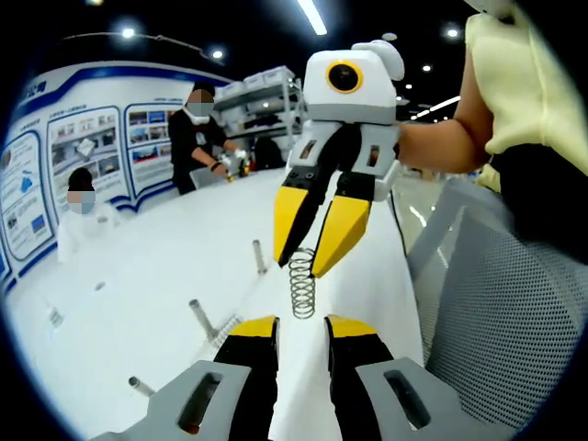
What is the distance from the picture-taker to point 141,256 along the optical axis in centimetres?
38.3

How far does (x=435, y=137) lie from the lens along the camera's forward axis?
210 mm

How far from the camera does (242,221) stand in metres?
0.55

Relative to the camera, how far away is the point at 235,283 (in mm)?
292

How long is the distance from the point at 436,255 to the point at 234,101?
2.99 m

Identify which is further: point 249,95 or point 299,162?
point 249,95

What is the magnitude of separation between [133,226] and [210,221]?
456mm

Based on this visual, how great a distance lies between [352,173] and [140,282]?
1.373 feet

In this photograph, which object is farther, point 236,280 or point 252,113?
point 252,113

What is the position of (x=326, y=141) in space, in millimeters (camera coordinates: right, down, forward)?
(22, -66, 142)

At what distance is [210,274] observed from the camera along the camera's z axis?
0.32 m

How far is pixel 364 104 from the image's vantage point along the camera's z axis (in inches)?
4.79

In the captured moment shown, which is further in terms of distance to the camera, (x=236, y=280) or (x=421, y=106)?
(x=421, y=106)

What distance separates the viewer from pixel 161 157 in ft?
6.09

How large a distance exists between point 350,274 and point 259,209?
43.6 cm

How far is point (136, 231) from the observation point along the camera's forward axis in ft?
1.87

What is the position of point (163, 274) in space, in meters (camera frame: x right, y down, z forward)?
(-0.269, 0.098, 0.314)
